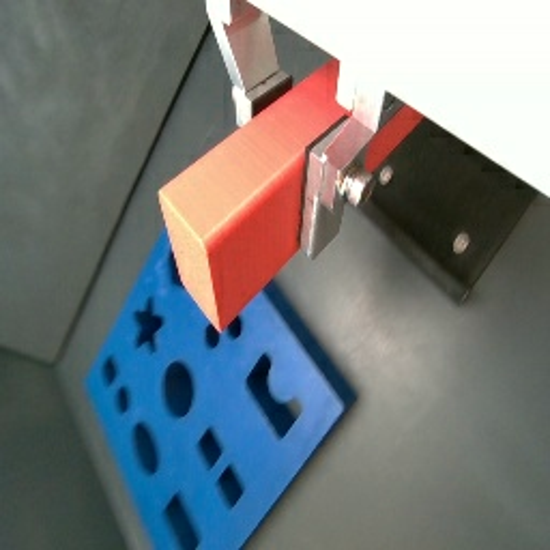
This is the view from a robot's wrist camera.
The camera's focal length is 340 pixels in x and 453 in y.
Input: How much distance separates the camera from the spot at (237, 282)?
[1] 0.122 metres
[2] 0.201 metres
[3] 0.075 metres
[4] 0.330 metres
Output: 1
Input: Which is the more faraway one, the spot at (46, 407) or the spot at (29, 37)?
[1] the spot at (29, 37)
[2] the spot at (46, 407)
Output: 2
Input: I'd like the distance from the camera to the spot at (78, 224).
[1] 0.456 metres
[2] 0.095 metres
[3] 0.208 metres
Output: 1
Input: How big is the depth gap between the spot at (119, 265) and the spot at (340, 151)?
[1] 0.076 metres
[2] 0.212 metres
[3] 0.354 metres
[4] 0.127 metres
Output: 3
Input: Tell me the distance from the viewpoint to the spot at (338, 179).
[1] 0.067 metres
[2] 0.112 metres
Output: 2
